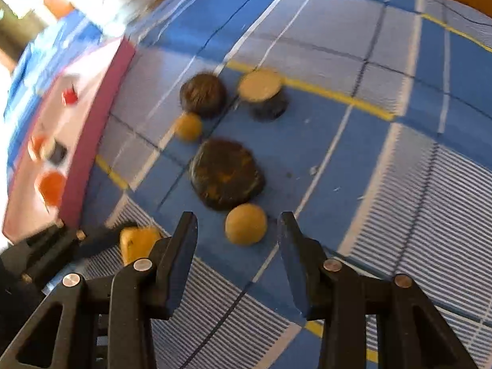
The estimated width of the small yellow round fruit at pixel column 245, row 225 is 0.025m.
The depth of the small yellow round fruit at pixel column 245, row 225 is 0.142m.
